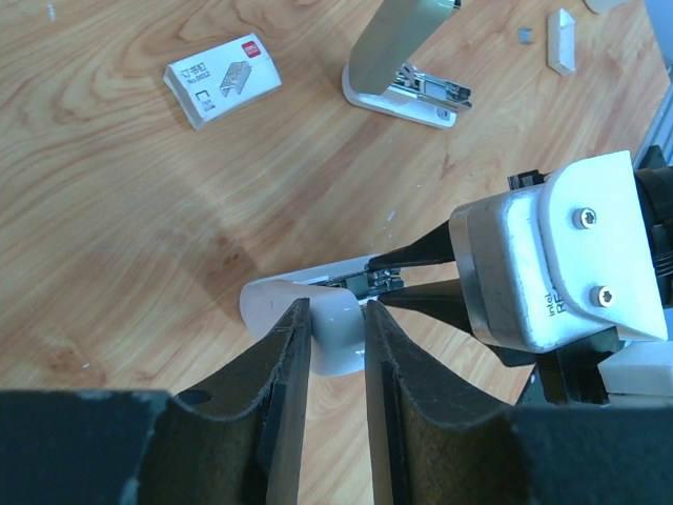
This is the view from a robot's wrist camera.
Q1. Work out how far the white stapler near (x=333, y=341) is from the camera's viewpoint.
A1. approximately 0.135m

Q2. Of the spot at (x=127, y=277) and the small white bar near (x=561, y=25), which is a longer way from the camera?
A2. the small white bar near (x=561, y=25)

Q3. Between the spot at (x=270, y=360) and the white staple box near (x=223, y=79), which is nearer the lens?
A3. the spot at (x=270, y=360)

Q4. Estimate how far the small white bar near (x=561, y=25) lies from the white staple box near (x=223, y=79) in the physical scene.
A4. approximately 0.389m

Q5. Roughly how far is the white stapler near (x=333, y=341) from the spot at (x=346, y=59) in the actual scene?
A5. approximately 0.231m

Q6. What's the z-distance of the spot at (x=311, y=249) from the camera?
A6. approximately 0.280m

